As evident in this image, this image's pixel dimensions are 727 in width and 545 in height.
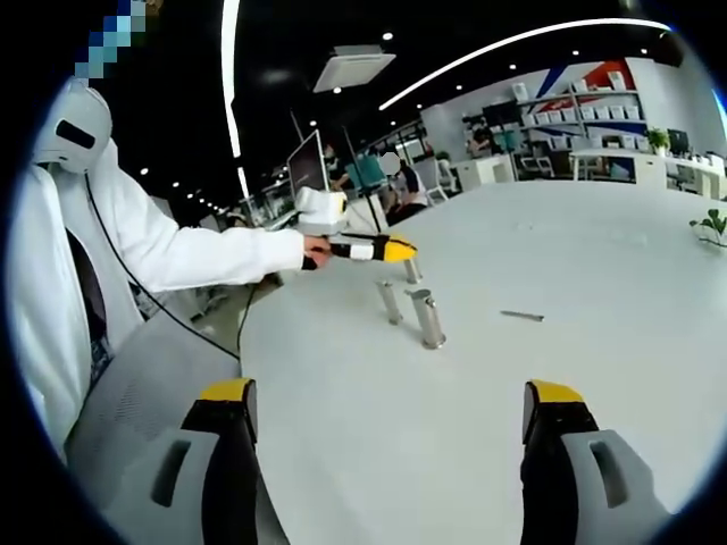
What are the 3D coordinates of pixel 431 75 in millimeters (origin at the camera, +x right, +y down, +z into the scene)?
(1051, -4078, 3486)

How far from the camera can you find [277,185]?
4.484 m

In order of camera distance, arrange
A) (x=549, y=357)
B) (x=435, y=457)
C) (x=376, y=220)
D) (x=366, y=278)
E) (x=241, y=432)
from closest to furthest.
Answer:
(x=241, y=432)
(x=435, y=457)
(x=549, y=357)
(x=366, y=278)
(x=376, y=220)

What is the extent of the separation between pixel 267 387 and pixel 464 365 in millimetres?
244

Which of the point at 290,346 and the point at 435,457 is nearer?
the point at 435,457

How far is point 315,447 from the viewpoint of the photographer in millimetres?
173

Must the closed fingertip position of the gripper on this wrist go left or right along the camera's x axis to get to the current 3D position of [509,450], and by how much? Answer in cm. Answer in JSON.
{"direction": "right", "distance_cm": 8.8}

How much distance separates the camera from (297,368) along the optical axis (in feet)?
0.957

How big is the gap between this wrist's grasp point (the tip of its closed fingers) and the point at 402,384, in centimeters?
10.3

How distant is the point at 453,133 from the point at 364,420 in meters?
5.972

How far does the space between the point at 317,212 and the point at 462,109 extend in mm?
5908

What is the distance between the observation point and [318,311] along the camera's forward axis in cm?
42.4

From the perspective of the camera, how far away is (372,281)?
46.6 centimetres

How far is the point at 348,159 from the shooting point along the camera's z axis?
202.9 centimetres

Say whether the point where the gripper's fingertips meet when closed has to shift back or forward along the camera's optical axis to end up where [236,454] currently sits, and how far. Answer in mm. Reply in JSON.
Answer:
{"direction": "back", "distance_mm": 76}

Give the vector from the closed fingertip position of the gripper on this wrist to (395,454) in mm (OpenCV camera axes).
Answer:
(9, 76, 24)

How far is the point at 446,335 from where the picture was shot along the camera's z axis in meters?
0.259

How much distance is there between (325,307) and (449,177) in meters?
3.655

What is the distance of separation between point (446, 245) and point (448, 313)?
245mm

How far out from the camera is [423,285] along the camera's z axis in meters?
0.383

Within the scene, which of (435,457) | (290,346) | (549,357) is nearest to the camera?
(435,457)

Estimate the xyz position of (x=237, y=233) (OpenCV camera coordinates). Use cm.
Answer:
(-22.2, -7.0, 32.8)

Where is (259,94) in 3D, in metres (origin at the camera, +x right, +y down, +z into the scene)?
(-1.754, -2.687, 2.434)

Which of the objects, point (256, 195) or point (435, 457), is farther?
point (256, 195)

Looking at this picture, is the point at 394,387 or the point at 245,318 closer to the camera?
the point at 394,387

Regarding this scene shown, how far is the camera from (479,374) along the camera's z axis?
193 millimetres

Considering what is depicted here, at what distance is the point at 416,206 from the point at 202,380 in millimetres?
2588
